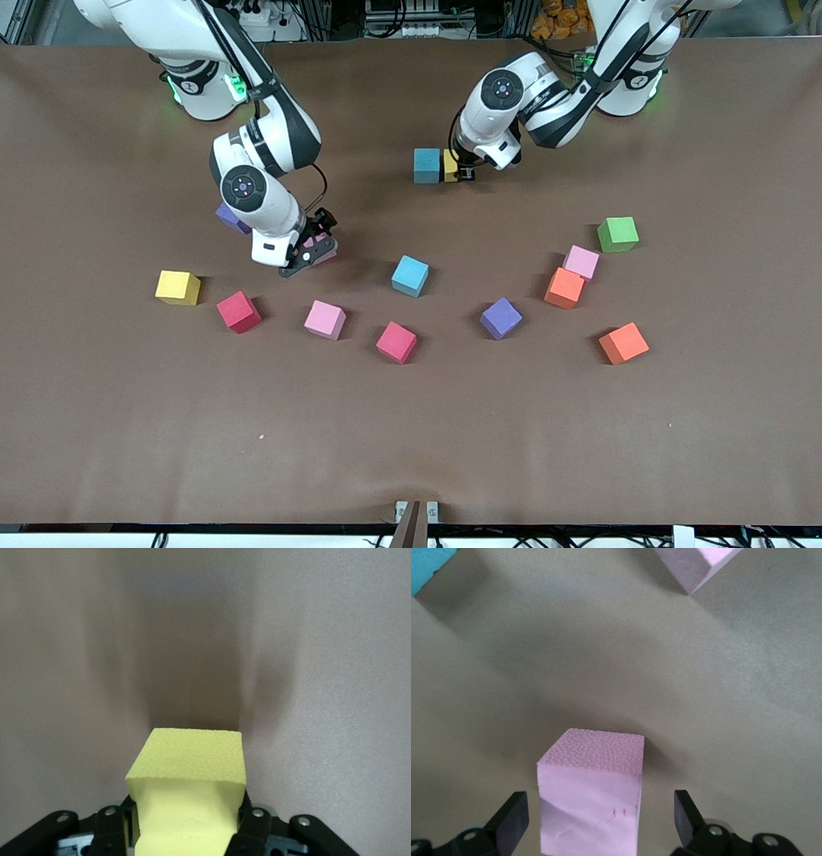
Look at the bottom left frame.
Question: i need the depth for the yellow block located at column 186, row 792
(Unit: centimeters) Return JSON.
Answer: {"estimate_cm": 11.9}

Question: dist the yellow block located at column 186, row 792 to the spot at pixel column 73, row 622 (centimeters)? Return JSON.
Answer: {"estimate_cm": 15.1}

Question: 30 centimetres: is the spot at pixel column 95, row 779 farther than that from the camera? Return JSON.
Answer: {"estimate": false}

